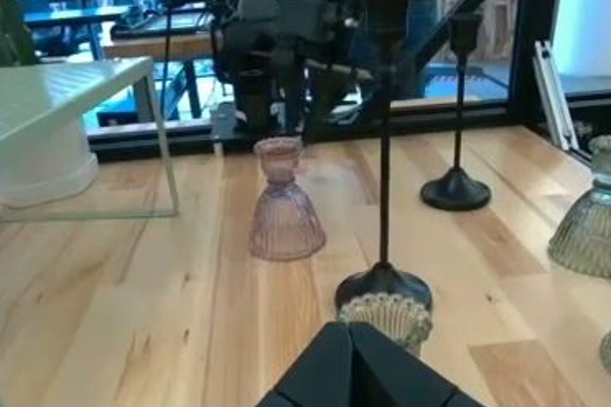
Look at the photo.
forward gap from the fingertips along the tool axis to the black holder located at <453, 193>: 42.3cm.
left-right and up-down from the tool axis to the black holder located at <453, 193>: 13.8cm to the right; 6.4cm down.
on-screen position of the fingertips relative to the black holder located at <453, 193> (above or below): Below.
